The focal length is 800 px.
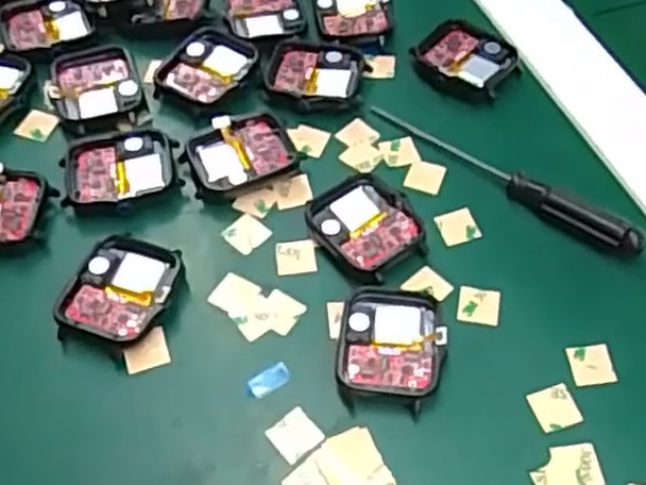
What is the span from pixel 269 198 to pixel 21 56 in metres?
0.139

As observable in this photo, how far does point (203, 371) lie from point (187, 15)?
7.30 inches

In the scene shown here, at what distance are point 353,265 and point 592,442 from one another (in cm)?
11.0

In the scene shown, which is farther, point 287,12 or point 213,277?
point 287,12

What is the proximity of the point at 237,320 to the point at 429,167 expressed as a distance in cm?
10.8

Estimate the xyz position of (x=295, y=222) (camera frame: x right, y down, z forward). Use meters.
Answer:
(-0.011, -0.008, 0.330)

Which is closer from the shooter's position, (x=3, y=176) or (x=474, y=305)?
(x=474, y=305)

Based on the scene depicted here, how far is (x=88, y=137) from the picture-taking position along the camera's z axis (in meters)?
0.352

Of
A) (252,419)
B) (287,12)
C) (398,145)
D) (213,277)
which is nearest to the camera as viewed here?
(252,419)

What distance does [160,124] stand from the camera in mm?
363

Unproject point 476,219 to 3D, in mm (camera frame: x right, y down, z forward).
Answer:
(64, -10, 331)

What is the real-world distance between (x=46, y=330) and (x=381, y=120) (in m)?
0.168

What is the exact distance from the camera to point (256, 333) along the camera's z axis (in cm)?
30.4

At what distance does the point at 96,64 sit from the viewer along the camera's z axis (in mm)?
378

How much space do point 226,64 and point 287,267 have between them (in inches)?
4.43

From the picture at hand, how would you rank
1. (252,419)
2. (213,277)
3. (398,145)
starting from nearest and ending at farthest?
(252,419) < (213,277) < (398,145)

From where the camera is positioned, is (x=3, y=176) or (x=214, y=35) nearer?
(x=3, y=176)

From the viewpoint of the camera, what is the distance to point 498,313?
12.02 inches

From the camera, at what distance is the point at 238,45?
0.379 m

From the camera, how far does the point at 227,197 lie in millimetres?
334

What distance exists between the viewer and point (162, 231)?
33.3cm

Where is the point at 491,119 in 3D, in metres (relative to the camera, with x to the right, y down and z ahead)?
(0.077, -0.056, 0.362)

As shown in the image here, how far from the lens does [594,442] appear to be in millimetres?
272
